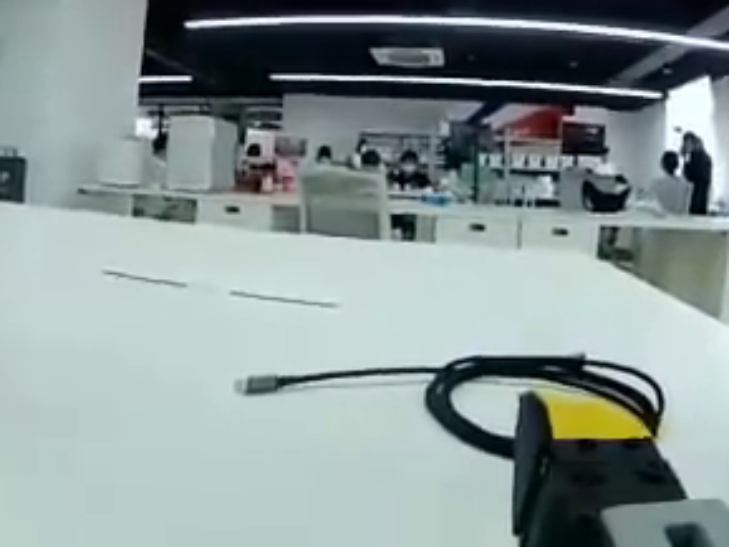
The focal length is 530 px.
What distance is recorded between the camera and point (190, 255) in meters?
0.791

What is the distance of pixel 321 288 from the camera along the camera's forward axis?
0.656 metres

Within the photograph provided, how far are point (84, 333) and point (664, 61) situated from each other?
22.423 ft

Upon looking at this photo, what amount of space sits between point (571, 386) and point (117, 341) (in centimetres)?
33.9

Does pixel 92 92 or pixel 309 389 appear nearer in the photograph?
pixel 309 389

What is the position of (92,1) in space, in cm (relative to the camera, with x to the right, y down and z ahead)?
(-177.7, -181.4, 287.8)

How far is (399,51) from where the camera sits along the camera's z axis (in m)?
5.180

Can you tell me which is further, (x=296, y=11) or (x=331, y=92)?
(x=331, y=92)

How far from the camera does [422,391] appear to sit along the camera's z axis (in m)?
0.355

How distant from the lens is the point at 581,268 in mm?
922

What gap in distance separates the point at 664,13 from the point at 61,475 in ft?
18.967

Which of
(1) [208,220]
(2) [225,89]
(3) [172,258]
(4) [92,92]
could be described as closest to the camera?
(3) [172,258]

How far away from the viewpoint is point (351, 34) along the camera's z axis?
17.364 ft

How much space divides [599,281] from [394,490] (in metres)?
0.677

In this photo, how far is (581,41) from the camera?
5.143 metres

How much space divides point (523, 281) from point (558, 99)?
5923 mm

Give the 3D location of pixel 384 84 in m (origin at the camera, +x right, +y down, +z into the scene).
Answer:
(0.270, -2.018, 5.535)

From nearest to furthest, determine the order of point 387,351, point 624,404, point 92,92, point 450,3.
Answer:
point 624,404
point 387,351
point 92,92
point 450,3

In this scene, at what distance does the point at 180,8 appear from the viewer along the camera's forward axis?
4719 millimetres

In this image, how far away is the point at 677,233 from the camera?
2780 mm

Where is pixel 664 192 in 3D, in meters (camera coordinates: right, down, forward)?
(2.168, -0.437, 3.336)

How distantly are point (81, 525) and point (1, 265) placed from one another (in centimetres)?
52.0

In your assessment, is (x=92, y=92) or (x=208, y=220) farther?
(x=92, y=92)
